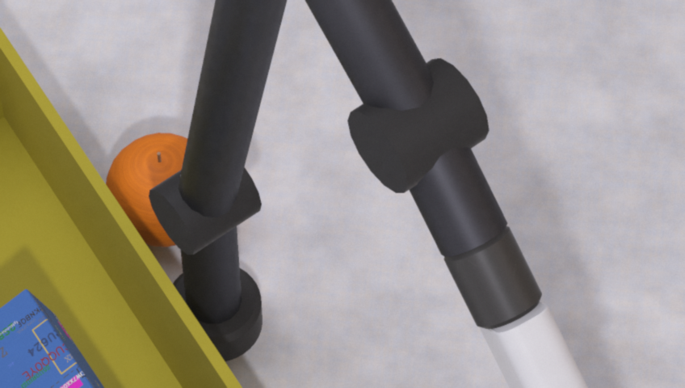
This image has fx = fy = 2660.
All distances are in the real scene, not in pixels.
The spot at pixel (118, 201) and the spot at pixel (296, 221) sit about 0.14 m from each other.
The estimated distance from the spot at pixel (229, 258) to the spot at pixel (67, 292) is 0.17 m.
From where the picture was taken, the spot at pixel (287, 286) is about 1.95 m away.
Looking through the camera, the spot at pixel (68, 140) is about 1.88 m away.
The spot at pixel (118, 201) lies at roughly 1.92 m from the camera.
In this image, the depth of the spot at pixel (67, 292) is roughly 1.95 m.
